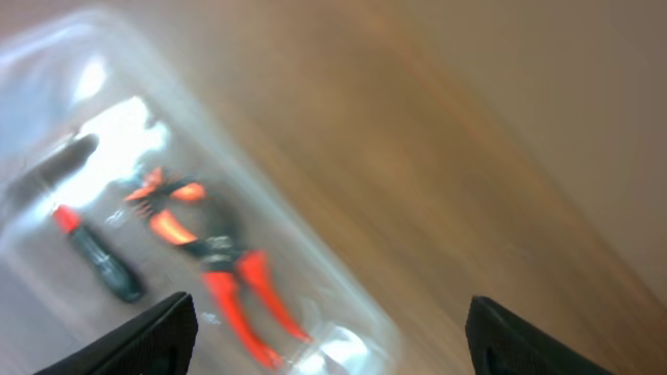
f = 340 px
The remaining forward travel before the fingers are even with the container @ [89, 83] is 27.2 cm.
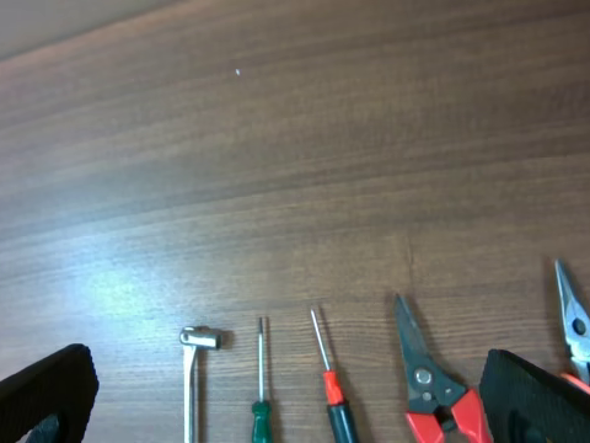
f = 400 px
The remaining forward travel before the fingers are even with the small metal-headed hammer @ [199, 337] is 18.4 cm.
